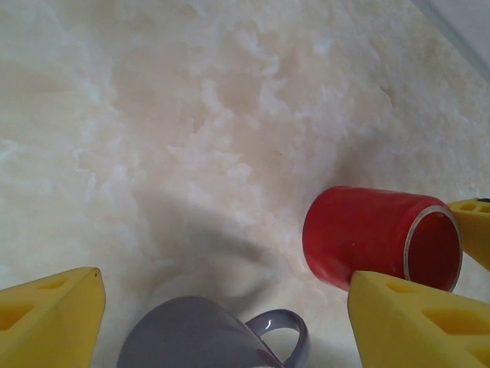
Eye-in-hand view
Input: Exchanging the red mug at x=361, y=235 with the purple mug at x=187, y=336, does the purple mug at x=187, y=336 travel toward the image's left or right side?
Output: Right.
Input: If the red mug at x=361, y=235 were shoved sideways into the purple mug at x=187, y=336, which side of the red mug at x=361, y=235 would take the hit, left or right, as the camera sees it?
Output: Left.
